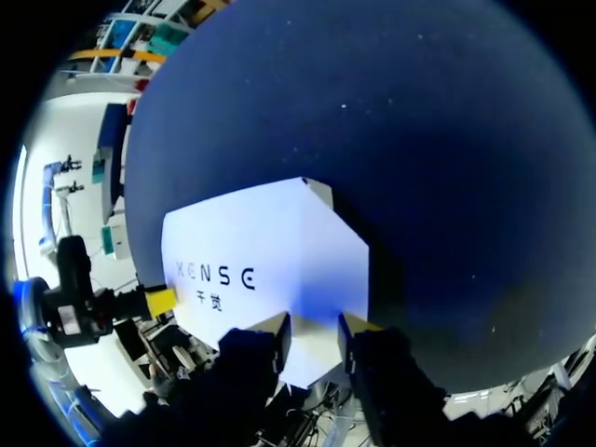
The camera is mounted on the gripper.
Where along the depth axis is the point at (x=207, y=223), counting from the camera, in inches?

6.3

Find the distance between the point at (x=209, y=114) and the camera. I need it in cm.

18.7

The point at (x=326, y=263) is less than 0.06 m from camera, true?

No.

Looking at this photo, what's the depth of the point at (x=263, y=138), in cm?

16.1

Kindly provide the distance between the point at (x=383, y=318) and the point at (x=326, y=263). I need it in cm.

7.8

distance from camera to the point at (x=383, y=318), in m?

0.145

